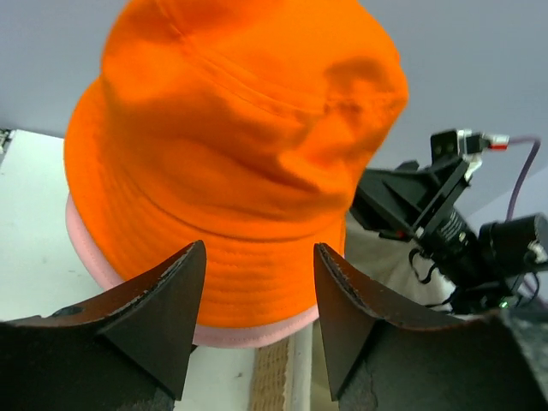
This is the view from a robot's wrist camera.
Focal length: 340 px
From the camera's viewpoint, the farther of pixel x=121, y=370 and pixel x=449, y=268 is pixel x=449, y=268.
The picture puts pixel x=443, y=230 at a depth of 344 millimeters.
Behind pixel x=345, y=115, at a greater camera distance, sits pixel x=350, y=200, by 47 millimeters.
The z-distance from the camera to pixel x=232, y=242 is 183 millimeters.
The camera's distance to pixel x=175, y=155 comes out to 163 millimeters.
The direct distance between pixel x=121, y=370 and pixel x=443, y=230 works out to 345 millimeters.
